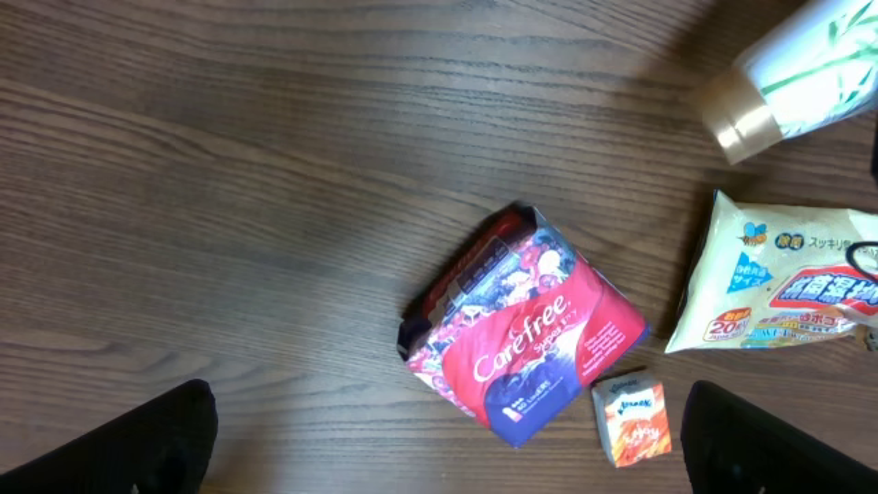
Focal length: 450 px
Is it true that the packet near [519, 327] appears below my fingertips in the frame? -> No.
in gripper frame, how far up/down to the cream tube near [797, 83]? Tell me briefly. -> It's 1.9 inches up.
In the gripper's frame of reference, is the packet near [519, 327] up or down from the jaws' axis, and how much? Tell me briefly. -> Go 3.7 inches down.
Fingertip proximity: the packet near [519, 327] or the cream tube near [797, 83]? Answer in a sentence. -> The hand is nearer to either the packet near [519, 327] or the cream tube near [797, 83], and that one is the packet.
